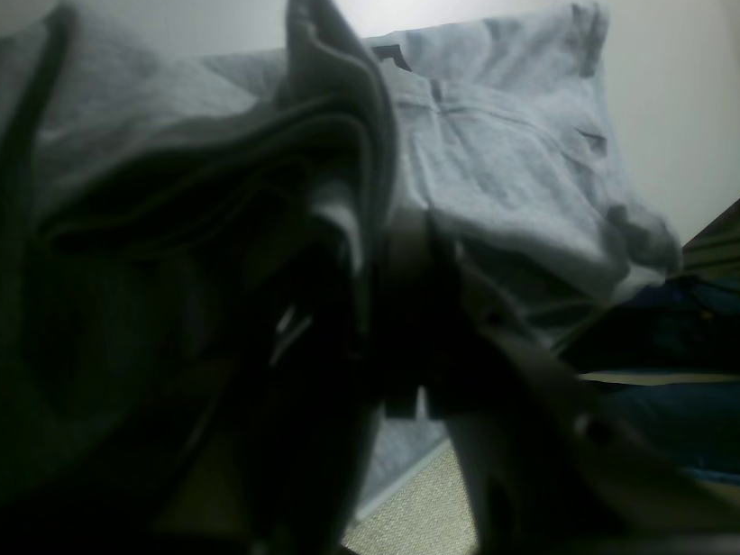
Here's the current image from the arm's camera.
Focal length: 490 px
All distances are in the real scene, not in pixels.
est. distance pixel (392, 76) to pixel (539, 120) - 10 centimeters
depth at pixel (676, 8) - 46 centimeters
farther item, pixel (356, 20) vs pixel (29, 332) - pixel (356, 20)
3D distance between pixel (356, 20) and pixel (141, 273) - 17 centimeters
